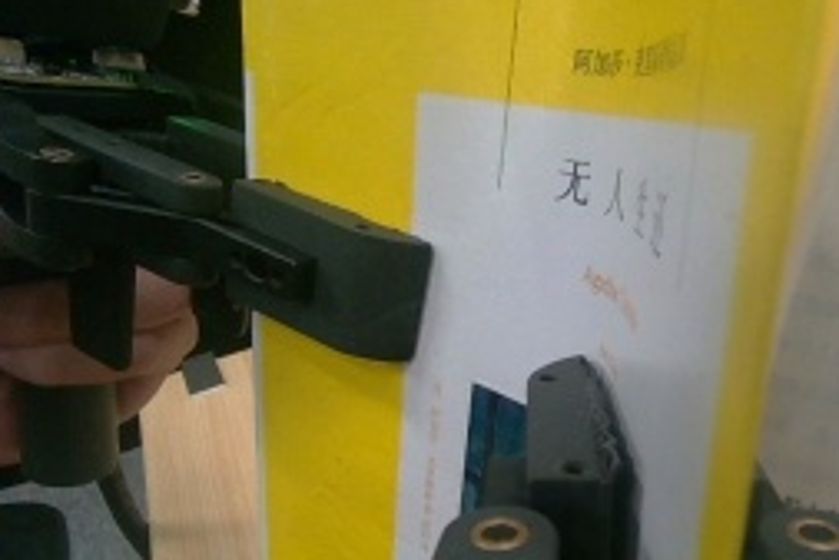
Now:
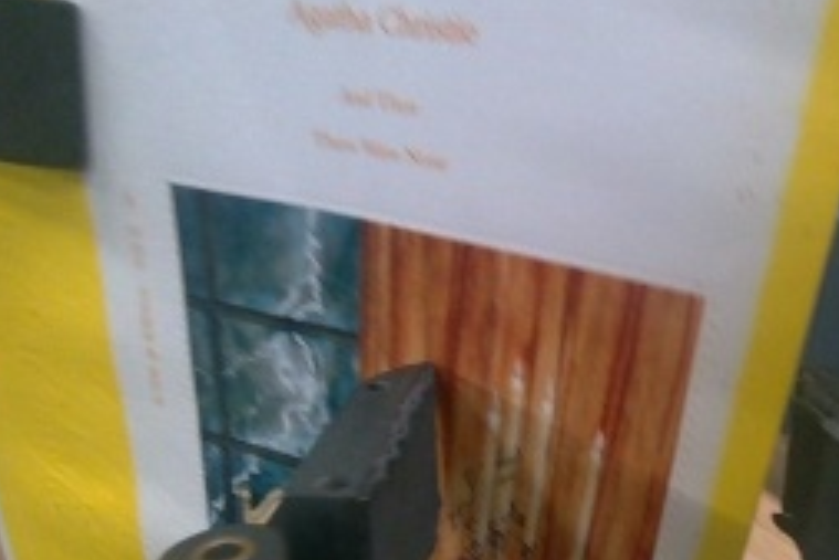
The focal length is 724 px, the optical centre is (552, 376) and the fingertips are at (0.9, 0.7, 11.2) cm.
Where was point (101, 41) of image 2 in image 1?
[445, 272]
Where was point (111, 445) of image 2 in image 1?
out of view
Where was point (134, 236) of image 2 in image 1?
[433, 416]
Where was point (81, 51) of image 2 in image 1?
[429, 278]
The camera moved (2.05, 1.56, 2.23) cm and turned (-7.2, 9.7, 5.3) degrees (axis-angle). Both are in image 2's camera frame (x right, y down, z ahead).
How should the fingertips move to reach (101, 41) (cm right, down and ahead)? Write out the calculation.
Same point in image 1: (445, 272)
Lens distortion: small
Corrected for the turn = (445, 272) rotated by (7.2, -9.7, -5.3) degrees = (296, 187)
Parallax in x = 296 - 101 = 195 px
Pixels from centre = 296 - 552 = -256 px
Depth = (focal length * move right - pixels from centre * move ahead) / parallax = (724 * 2.05 - (-256) * 2.23) / 195 = (1484.2 - (-570.88)) / 195 = 2055.08 / 195 = 10.5 cm
Right of the camera = (x - centre x) * depth / focal length = (101 - 552) * 10.5 / 724 = -6.5 cm
Down from the camera = (y - centre y) * depth / focal length = (41 - 376) * 10.5 / 724 = -4.9 cm
From the fingertips = (right, down, depth) - fingertips = (-6.5, -4.9, 10.5) - (0.9, 0.7, 11.2) = (-7.4, -5.6, -0.7) cm
Between the fingers? no
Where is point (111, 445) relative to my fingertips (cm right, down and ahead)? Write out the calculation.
Same point in image 1: out of view, so can't triangulate
Depth by eye: about 13.9 cm
Right of the camera = (x - centre x) * depth / focal length = (111 - 552) * 13.9 / 724 = -8.5 cm
Down from the camera = (y - centre y) * depth / focal length = (445 - 376) * 13.9 / 724 = 1.3 cm
From the fingertips = (right, down, depth) - fingertips = (-8.5, 1.3, 13.9) - (0.9, 0.7, 11.2) = (-9.4, 0.6, 2.7) cm
Between the fingers? no
